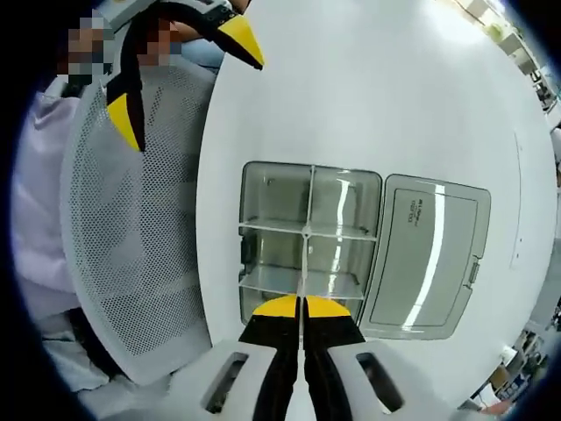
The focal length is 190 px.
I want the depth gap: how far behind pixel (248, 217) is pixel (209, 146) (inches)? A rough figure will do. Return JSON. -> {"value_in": 1}
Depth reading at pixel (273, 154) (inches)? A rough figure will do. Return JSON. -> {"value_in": 7}
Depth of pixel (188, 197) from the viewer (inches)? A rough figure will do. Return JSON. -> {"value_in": 9}
